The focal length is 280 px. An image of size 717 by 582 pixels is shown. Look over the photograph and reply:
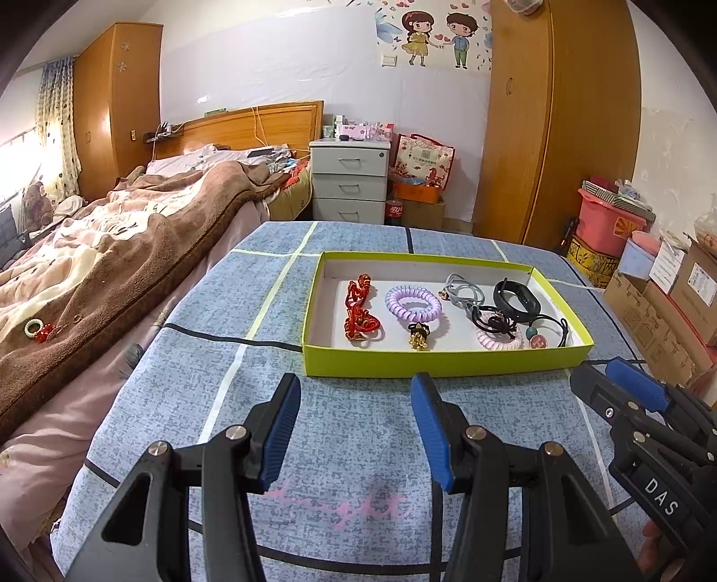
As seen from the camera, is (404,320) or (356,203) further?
(356,203)

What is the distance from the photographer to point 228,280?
30.8 centimetres

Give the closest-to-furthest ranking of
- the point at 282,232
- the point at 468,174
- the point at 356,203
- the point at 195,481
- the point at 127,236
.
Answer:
the point at 195,481 → the point at 282,232 → the point at 127,236 → the point at 356,203 → the point at 468,174

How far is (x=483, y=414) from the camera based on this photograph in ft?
0.593

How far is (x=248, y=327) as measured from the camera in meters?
0.248

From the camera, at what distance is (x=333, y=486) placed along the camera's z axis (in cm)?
14.2

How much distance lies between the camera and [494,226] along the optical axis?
4.331ft

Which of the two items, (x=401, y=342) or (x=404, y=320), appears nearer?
(x=401, y=342)

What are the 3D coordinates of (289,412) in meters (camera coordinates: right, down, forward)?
(-0.024, 0.039, 0.096)

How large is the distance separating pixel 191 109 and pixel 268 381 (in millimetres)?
2343

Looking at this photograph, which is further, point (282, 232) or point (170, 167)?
point (170, 167)

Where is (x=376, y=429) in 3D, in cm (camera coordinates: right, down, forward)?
(1.5, 8.2, 17.5)

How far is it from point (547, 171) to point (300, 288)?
3.566ft

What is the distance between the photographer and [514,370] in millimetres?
206

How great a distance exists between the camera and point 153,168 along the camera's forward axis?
4.569ft

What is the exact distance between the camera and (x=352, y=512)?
0.128 meters

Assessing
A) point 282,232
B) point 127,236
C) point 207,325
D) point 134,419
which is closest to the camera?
point 134,419

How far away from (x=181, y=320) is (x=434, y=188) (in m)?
1.578

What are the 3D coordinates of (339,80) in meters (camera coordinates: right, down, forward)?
(-0.096, -1.447, 1.303)

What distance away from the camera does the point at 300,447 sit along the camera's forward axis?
16.3cm

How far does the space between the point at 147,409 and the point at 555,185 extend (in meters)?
1.301

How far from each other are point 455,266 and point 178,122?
2.417m

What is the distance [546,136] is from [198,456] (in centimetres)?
123.5
